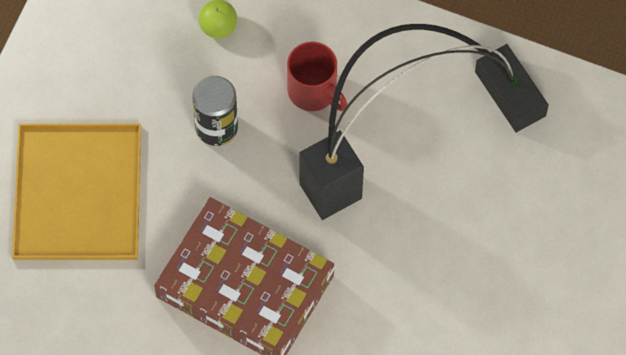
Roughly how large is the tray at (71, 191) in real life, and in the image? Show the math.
Physical size ≈ 18.7 cm
Edge pixels: (15, 191), (139, 191)
Apparent size = 139 − 15 = 124 px
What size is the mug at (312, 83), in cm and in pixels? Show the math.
Physical size ≈ 11.0 cm
Edge pixels: (312, 41), (312, 111)
Apparent size = 111 − 41 = 70 px
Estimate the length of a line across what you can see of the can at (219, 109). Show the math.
Physical size ≈ 6.5 cm
Edge pixels: (193, 112), (236, 108)
Apparent size = √((236 − 193)² + (112 − 108)²) = 43 px
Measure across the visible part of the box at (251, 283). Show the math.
Physical size ≈ 22.0 cm
Edge pixels: (179, 244), (309, 315)
Apparent size = √((309 − 179)² + (315 − 244)²) = 148 px
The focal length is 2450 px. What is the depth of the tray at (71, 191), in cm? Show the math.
Depth = focal length × physical size / apparent size = 2450 × 18.7 / 124 = 369.5 cm
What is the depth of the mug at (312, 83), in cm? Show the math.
Depth = focal length × physical size / apparent size = 2450 × 11.0 / 70 = 385.0 cm
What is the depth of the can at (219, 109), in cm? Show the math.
Depth = focal length × physical size / apparent size = 2450 × 6.5 / 43 = 370.3 cm
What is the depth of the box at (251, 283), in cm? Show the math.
Depth = focal length × physical size / apparent size = 2450 × 22.0 / 148 = 364.2 cm
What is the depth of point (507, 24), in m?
4.664
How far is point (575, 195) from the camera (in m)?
3.729
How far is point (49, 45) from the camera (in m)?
3.821
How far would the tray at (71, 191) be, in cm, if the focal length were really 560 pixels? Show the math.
Depth = focal length × physical size / apparent size = 560 × 18.7 / 124 = 84.5 cm
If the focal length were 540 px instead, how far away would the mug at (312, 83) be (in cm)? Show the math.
Depth = focal length × physical size / apparent size = 540 × 11.0 / 70 = 84.9 cm
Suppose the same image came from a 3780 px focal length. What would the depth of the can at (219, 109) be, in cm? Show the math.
Depth = focal length × physical size / apparent size = 3780 × 6.5 / 43 = 571.4 cm
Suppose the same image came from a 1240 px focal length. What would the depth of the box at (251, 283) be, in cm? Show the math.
Depth = focal length × physical size / apparent size = 1240 × 22.0 / 148 = 184.3 cm
